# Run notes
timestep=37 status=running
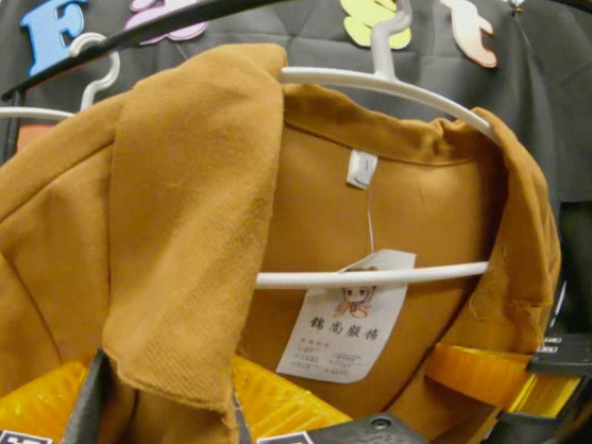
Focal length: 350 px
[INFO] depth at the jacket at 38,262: 9.4 cm
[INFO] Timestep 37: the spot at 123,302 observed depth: 9.7 cm
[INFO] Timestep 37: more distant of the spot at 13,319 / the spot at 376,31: the spot at 376,31
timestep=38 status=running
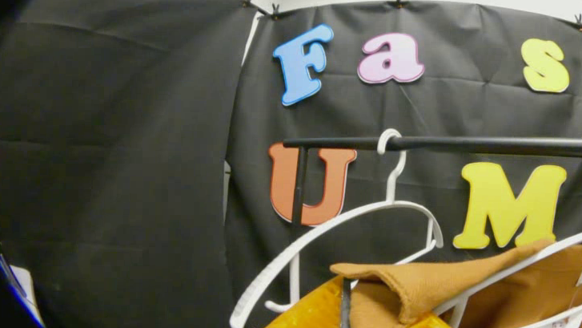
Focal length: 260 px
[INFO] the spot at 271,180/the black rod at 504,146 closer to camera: the black rod at 504,146
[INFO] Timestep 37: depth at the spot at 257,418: 8.4 cm
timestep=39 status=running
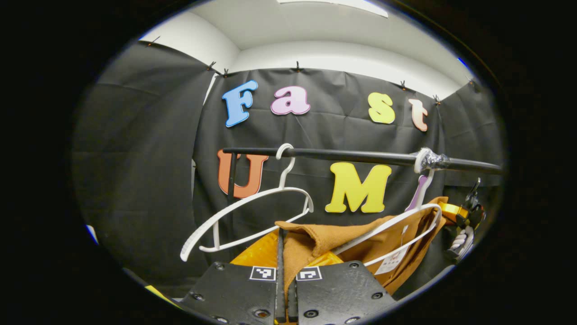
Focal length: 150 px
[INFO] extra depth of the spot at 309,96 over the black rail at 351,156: 50.8 cm
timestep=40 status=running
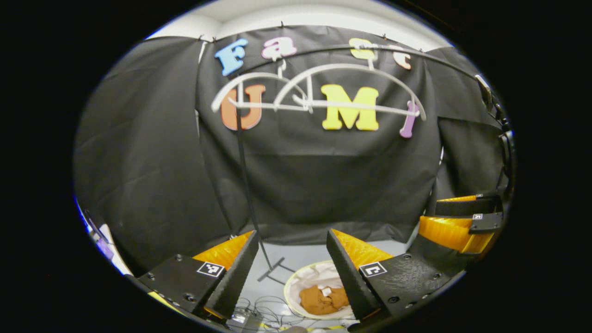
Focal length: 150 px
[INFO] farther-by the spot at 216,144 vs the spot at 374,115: 14.4 cm
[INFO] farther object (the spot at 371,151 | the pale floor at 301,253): the pale floor at 301,253
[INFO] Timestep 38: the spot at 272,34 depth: 92.7 cm
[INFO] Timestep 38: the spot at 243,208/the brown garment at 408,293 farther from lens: the spot at 243,208
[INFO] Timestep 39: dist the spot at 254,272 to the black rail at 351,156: 17.9 cm
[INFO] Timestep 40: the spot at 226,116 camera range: 75.3 cm
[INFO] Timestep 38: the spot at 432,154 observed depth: 59.2 cm
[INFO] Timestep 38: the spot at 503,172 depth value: 48.8 cm
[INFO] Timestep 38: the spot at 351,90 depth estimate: 74.0 cm
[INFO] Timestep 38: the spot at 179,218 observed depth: 75.7 cm
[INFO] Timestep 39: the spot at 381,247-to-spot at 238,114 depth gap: 59.3 cm
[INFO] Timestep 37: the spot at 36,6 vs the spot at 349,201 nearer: the spot at 349,201
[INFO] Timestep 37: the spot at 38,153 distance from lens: 9.0 cm
